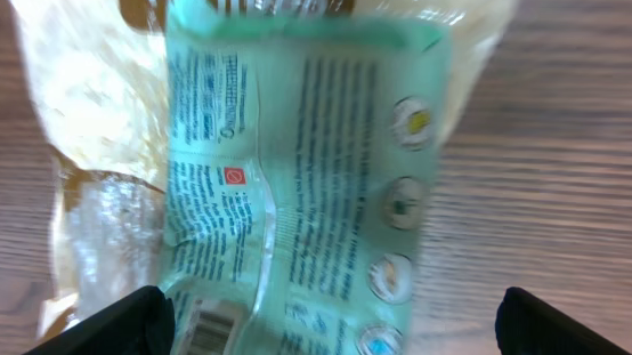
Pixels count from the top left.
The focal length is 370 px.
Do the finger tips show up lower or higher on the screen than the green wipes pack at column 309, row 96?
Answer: Lower.
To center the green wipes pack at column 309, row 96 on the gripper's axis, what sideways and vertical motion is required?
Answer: Left 2 mm, then up 51 mm.
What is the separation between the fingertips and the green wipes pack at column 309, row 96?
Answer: 54 mm.
